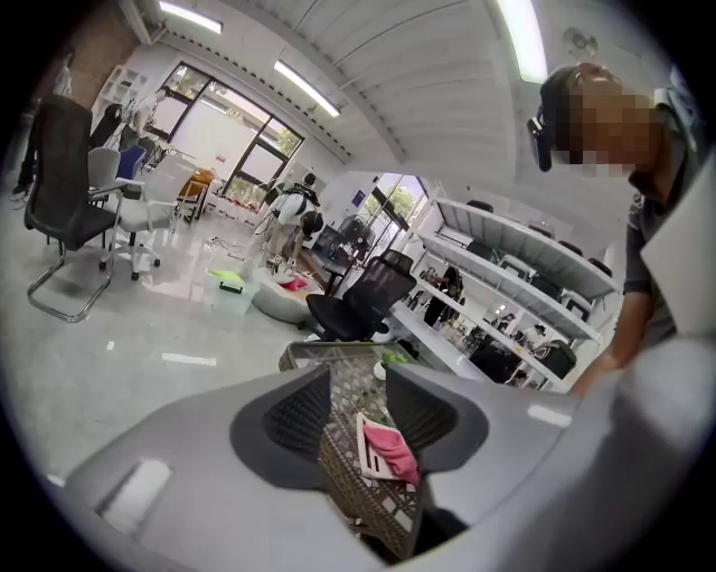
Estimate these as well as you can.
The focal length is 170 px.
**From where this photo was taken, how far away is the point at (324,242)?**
approx. 4.36 metres

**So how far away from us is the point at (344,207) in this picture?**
approx. 4.45 metres

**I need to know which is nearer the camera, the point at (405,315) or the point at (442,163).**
the point at (405,315)

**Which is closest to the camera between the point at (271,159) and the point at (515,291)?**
the point at (515,291)

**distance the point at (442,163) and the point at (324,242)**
approx. 3.24 metres

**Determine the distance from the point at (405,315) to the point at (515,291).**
approx. 1.07 metres

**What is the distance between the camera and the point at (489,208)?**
approx. 1.37 metres

